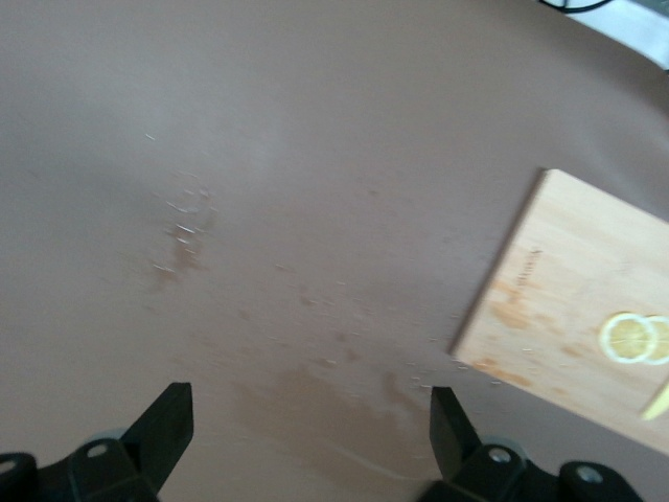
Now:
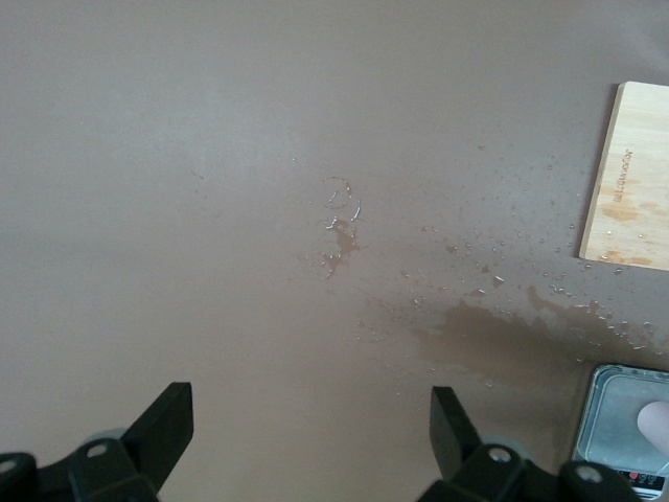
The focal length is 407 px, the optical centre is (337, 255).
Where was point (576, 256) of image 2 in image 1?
[449, 353]
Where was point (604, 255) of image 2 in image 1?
[481, 362]
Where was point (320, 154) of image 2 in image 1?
[181, 142]
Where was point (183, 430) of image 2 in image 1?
on the gripper
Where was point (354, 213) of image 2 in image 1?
[204, 226]
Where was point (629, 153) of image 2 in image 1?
[537, 251]
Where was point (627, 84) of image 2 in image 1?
[555, 172]
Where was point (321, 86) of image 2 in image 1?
[205, 62]
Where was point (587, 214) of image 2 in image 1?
[475, 308]
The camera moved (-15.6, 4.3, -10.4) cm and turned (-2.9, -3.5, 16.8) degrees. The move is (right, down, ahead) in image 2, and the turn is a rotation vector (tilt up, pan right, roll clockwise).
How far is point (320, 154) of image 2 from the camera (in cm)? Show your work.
In image 1: (181, 142)
Lens distortion: small
Without the rotation = (181, 142) rotated by (2.9, 3.5, -16.8) degrees = (178, 169)
Shift in x = 178 - 320 = -142 px
Pixels from centre = 178 - 337 = -159 px
Depth = (focal length * move right - pixels from centre * move ahead) / shift = (407 * (-15.6) - (-159) * (-10.4)) / (-142) = (-6349.2 - 1653.6) / (-142) = -8002.8 / (-142) = 56.4 cm
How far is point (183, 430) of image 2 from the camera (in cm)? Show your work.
In image 1: it moves with the camera, so can't triangulate
Depth ~ 14.4 cm
